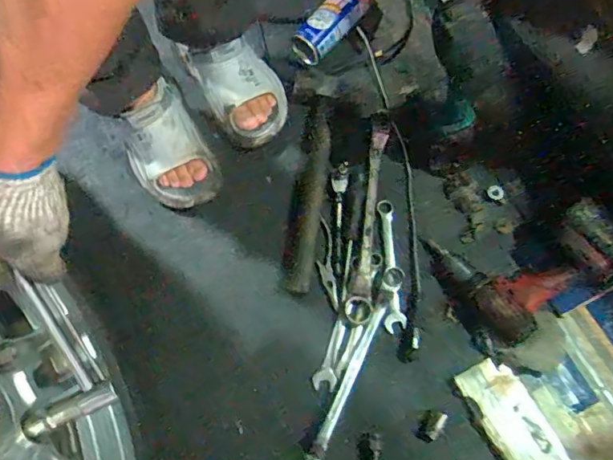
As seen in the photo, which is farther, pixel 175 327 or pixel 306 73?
pixel 306 73

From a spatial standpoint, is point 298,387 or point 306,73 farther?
point 306,73

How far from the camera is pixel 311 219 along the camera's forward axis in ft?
2.828

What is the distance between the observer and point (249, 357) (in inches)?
31.70

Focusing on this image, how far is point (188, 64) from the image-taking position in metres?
0.898

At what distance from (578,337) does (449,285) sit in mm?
208

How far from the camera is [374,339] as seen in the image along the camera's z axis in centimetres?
79.3

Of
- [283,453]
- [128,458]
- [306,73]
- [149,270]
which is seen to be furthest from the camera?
[306,73]

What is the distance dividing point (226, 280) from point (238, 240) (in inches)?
2.83

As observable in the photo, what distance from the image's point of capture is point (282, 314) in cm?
82.5

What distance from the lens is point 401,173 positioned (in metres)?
0.875

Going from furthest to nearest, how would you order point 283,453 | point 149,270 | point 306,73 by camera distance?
1. point 306,73
2. point 149,270
3. point 283,453

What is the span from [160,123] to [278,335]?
1.265 ft

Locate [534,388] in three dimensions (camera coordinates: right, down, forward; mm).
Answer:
(345, 239, 768)

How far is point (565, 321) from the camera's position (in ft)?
2.574

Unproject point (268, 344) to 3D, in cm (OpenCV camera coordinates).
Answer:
(-6.0, 18.1, 81.0)

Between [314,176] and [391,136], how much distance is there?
0.149m

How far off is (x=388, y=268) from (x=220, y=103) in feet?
1.281

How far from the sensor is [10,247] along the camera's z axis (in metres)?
0.428

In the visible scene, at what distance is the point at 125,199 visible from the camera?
0.878 metres

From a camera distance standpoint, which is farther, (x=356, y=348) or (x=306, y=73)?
(x=306, y=73)

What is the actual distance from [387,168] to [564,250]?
1.018 ft

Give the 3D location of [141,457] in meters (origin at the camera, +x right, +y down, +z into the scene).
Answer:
(-0.222, 0.307, 0.694)
